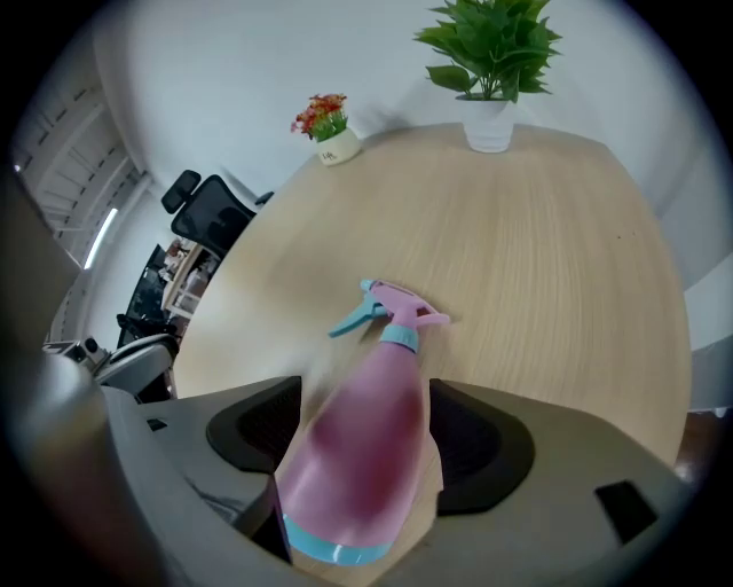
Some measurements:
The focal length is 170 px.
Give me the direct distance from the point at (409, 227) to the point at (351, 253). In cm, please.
Best guess: 9.3 cm.
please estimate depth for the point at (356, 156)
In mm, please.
449 mm, roughly.
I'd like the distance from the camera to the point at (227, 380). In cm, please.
24.4 cm, roughly.
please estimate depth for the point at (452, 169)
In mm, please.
I'd estimate 257 mm.
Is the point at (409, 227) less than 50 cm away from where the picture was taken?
yes
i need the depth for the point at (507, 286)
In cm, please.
14.5 cm from the camera.
